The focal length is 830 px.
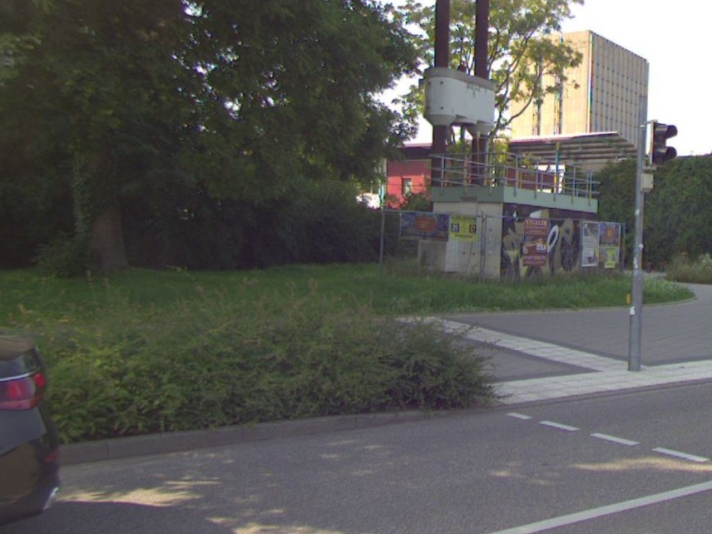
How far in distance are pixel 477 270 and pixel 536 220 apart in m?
2.07

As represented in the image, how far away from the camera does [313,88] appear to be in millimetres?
16641

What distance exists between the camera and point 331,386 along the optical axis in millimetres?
7465

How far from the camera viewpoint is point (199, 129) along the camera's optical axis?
14.3 m

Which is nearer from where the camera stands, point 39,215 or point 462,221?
point 462,221

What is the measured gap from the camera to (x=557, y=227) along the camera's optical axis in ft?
75.6

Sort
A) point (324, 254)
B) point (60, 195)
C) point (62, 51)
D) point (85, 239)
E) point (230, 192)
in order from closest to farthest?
point (62, 51)
point (230, 192)
point (85, 239)
point (60, 195)
point (324, 254)

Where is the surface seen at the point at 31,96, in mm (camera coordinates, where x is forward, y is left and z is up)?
(13451, 4722, 2446)

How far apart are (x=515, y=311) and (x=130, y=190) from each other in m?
10.5

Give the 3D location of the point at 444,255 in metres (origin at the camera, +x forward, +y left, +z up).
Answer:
(22.05, -2.39, 0.29)

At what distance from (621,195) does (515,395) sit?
36.3 meters

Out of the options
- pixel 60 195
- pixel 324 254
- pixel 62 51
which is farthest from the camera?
pixel 324 254

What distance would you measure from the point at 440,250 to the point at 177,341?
15.4 m

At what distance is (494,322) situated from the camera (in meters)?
14.5

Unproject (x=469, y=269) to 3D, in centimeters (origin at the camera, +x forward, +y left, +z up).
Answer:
(2199, -306, -6)

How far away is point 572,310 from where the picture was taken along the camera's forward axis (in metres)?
16.7

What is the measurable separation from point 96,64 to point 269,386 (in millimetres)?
6270

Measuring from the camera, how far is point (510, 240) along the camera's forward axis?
70.7 feet

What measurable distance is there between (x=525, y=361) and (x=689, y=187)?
3225cm

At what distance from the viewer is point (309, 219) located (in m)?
28.8

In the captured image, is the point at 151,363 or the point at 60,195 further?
the point at 60,195

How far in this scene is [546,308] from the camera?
665 inches

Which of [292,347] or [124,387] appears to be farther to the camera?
[292,347]
